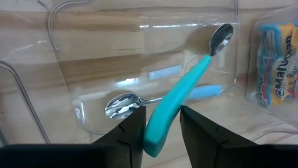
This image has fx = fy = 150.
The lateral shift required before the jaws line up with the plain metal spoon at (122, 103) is 41 millimetres to the left.
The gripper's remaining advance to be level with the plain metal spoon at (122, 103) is 52 millimetres.
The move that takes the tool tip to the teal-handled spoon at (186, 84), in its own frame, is 16 millimetres to the right, 19 millimetres up and 6 millimetres forward.
